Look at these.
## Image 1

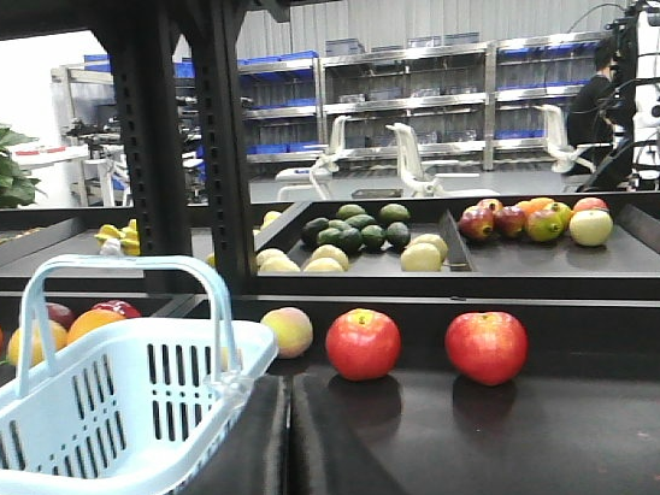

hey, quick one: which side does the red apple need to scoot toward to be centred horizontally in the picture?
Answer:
Left.
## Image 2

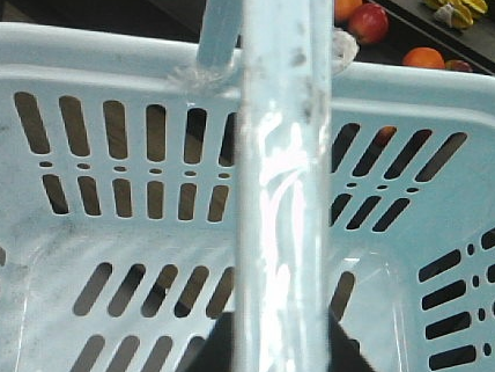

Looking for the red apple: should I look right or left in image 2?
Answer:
Right.
